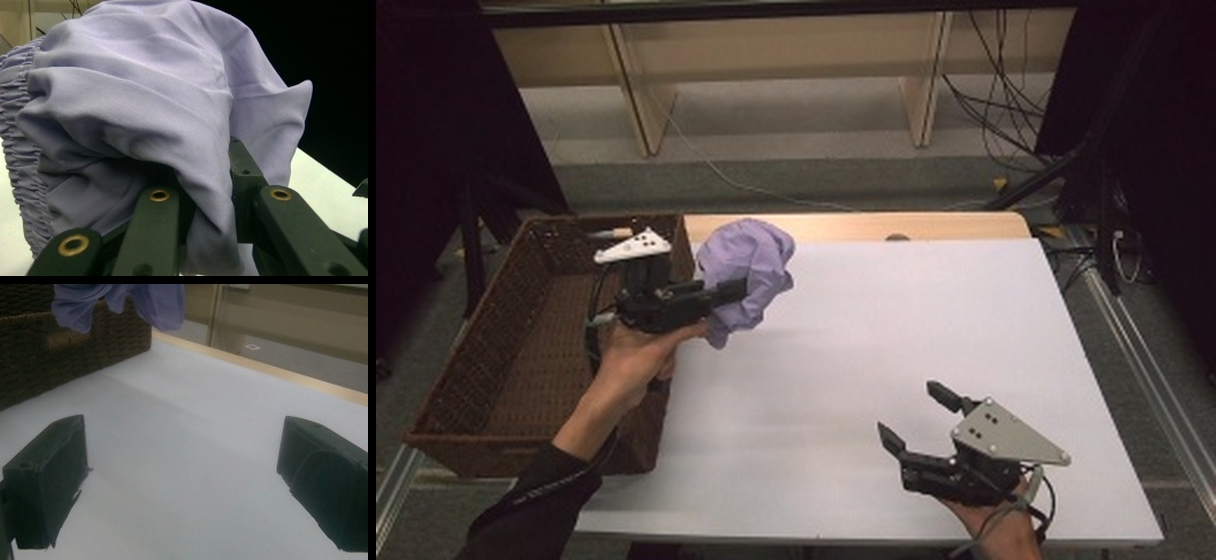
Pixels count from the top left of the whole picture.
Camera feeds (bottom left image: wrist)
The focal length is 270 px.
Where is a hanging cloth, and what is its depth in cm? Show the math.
Position in the image: (119, 293)
Edges: (54, 298), (184, 298)
Apparent size = 184 - 54 = 130 px
Actual size ≈ 13.6 cm
Distance = focal length · actual size / apparent size = 270 · 13.6 / 130 = 28.2 cm
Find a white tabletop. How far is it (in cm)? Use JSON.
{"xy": [193, 431], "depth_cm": 34.2}
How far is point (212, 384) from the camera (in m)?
0.45
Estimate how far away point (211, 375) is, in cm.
47.3
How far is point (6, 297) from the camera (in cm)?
53.5
